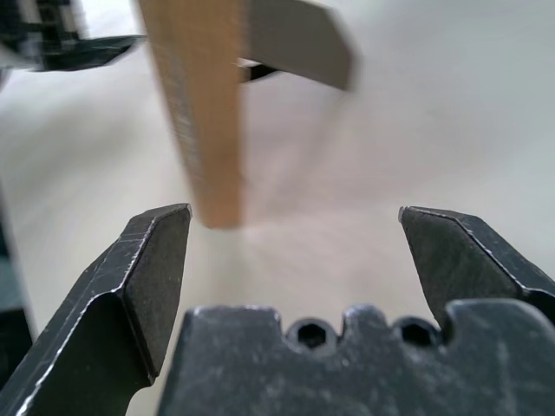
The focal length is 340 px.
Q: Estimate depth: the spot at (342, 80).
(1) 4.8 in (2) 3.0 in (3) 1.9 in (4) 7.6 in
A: 4
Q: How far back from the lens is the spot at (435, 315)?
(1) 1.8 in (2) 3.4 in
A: 2
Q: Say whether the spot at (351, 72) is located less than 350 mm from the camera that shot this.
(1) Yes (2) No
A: 1
